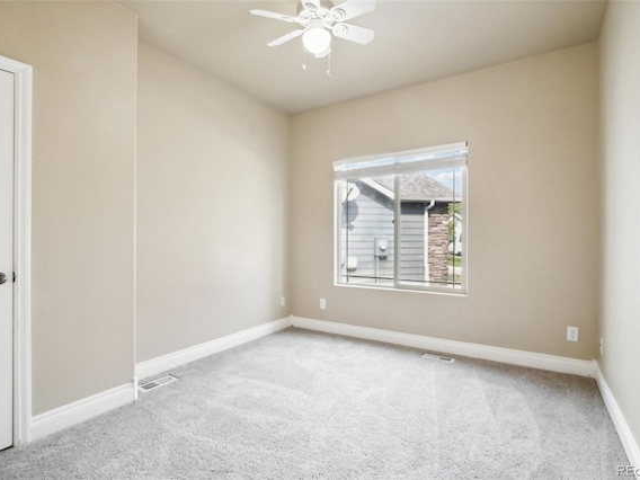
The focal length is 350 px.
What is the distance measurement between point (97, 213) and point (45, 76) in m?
0.84

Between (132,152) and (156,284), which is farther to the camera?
(156,284)

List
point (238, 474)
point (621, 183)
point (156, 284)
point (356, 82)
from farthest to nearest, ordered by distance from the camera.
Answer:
point (356, 82) → point (156, 284) → point (621, 183) → point (238, 474)

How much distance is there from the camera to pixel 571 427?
6.76 feet

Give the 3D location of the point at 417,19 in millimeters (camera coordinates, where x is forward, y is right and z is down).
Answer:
(2525, 713, -1607)

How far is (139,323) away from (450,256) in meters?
2.95

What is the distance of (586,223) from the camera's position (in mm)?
2811

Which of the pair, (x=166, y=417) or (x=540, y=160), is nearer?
(x=166, y=417)

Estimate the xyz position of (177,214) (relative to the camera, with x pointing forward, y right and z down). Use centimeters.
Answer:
(316, -127, -23)

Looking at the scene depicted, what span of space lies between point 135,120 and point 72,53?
50 cm

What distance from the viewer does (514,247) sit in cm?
314

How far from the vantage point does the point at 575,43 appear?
9.18ft

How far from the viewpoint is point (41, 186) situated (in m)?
2.07

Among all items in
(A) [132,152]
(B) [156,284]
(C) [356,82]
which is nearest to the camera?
(A) [132,152]

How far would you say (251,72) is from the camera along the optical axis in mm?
3400

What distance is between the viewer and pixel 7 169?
6.38 feet

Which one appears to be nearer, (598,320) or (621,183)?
(621,183)

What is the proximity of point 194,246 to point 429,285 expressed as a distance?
2.42 m

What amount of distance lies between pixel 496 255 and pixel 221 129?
9.75 ft

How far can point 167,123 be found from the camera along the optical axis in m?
3.08

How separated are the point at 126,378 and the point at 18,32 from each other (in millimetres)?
2219

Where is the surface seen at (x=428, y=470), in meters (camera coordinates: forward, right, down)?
(1.72, 0.54, 1.15)

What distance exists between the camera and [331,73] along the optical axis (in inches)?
134
